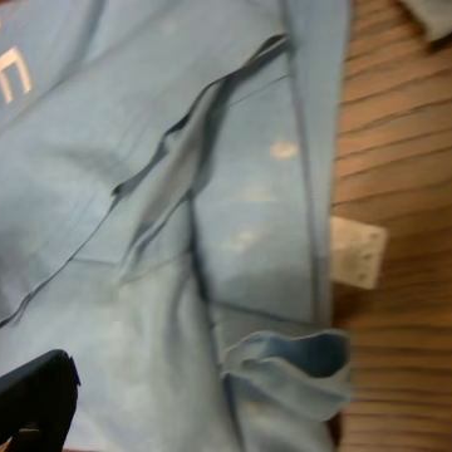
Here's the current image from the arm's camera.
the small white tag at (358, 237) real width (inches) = 0.8
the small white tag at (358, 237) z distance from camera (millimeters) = 169
